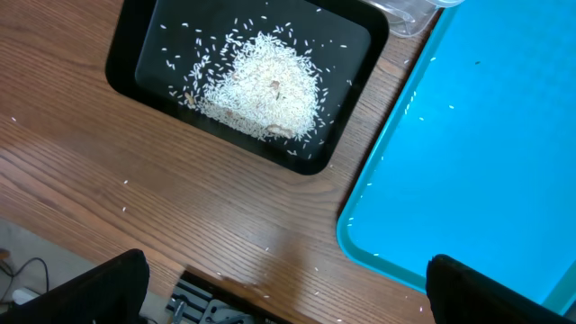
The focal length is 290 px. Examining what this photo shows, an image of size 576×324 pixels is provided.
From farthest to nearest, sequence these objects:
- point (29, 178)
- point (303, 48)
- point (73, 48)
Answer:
point (29, 178)
point (73, 48)
point (303, 48)

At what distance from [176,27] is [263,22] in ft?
0.336

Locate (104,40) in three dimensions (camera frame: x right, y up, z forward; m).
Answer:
(-0.223, 0.148, 0.349)

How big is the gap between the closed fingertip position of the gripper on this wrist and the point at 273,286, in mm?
334

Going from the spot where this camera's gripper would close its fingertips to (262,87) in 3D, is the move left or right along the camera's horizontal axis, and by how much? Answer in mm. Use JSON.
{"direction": "left", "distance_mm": 30}

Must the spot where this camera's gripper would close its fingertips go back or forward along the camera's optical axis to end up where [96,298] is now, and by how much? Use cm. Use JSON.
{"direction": "back", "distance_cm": 2.5}

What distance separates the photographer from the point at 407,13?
0.313 metres

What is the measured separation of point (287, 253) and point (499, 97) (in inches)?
12.36

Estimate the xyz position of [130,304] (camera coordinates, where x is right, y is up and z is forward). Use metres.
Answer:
(-0.047, -0.041, 0.085)

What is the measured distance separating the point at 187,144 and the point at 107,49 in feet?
0.486

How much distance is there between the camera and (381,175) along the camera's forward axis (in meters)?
0.355

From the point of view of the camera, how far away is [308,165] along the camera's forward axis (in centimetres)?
35.7

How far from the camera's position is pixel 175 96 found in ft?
1.166

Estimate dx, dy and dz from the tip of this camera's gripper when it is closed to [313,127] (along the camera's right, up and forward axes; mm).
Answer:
(30, 76, 252)

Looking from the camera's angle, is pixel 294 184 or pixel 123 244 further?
pixel 123 244

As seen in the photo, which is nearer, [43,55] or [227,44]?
[227,44]

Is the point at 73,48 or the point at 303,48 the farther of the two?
the point at 73,48

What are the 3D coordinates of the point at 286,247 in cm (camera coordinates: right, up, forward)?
(-0.3, -11.2, 38.7)

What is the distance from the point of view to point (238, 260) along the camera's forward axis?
1.299ft

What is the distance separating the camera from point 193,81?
1.146 feet

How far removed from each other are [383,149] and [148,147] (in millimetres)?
294

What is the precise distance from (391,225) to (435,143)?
0.369ft

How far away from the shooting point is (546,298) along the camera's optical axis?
1.206 ft

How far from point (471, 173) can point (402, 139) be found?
3.60 inches

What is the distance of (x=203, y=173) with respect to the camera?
0.374m

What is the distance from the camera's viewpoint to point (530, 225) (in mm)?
352

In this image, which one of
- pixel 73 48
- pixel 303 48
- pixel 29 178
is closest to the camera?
pixel 303 48
